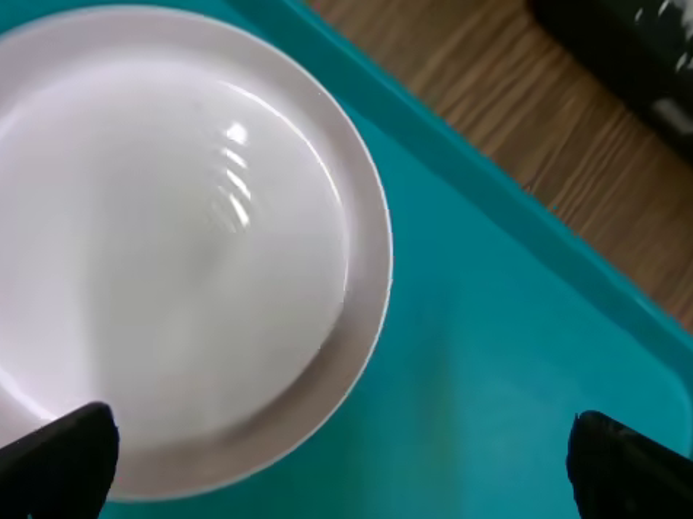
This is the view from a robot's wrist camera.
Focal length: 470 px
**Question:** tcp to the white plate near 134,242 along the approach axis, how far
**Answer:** roughly 4.2 inches

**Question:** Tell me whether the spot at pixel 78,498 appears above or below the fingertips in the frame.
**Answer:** below

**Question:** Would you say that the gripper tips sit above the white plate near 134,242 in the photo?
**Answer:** no

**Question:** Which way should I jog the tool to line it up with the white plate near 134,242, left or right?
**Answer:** left

